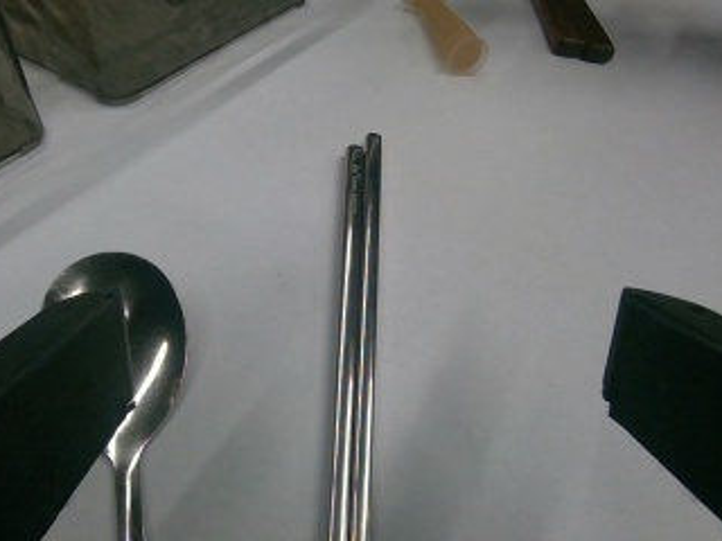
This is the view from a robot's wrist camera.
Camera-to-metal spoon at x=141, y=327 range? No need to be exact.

Roughly 12 cm.

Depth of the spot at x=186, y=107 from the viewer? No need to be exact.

20 cm.

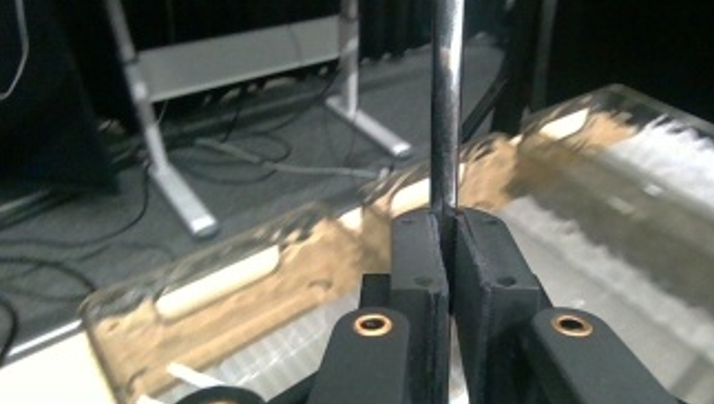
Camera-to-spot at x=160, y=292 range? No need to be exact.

Roughly 30 cm.

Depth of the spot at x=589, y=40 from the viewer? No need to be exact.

123 cm.

